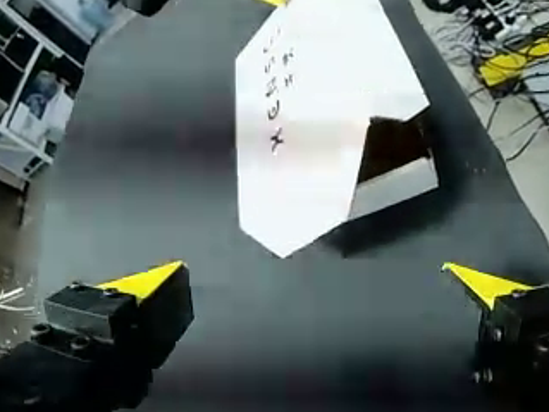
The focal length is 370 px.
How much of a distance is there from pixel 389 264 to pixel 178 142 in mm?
288

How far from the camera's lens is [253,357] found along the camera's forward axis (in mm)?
271

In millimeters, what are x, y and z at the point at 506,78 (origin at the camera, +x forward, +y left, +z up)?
(899, -712, 369)

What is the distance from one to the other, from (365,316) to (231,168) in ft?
0.630

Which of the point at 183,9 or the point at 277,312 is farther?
the point at 183,9

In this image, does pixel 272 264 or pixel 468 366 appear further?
pixel 272 264

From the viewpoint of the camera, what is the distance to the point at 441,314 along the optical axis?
208 mm

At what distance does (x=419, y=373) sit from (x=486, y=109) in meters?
0.999

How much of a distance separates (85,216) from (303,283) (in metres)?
0.378

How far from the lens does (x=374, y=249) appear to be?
249mm

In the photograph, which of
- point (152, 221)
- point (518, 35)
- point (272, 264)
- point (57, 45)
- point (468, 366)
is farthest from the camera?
point (57, 45)

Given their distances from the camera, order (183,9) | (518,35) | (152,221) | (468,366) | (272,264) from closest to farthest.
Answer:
(468,366), (272,264), (152,221), (183,9), (518,35)

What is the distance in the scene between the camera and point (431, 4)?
119.4 cm

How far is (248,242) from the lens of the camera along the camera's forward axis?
31.1 cm

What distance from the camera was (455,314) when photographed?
0.666 ft

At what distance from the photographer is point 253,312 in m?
0.285

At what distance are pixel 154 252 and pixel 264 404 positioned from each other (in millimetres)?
199

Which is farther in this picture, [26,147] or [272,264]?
[26,147]

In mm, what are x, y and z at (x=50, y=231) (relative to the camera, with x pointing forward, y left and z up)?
(556, 394, -63)

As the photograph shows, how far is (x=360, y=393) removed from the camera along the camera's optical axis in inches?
8.59

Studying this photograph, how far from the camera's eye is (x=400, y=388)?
20.6 centimetres

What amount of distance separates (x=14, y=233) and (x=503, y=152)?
374.2 cm

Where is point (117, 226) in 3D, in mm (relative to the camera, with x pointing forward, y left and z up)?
(432, 198, -32)
